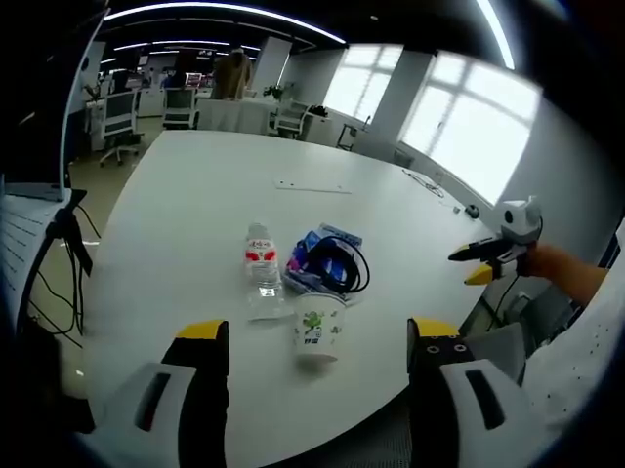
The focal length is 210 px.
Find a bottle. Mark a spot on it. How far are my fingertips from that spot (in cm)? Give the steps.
Where the fingertips would meet: at (314, 311), depth ≈ 12.4 cm
Bottle: at (266, 297), depth ≈ 27.5 cm
Forward = object depth − fingertip depth = 27.5 − 12.4 = 15.1 cm
Right of the fingertips ≈ -7.1 cm
Down from the fingertips ≈ 4.3 cm
Distance = √(forward² + right² + down²) = √(15.1² + (-7.1)² + 4.3²) = 17.2 cm
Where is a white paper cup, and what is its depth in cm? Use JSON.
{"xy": [319, 312], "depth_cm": 24.2}
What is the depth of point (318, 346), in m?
0.212
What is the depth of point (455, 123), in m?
1.964
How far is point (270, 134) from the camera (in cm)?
313.9
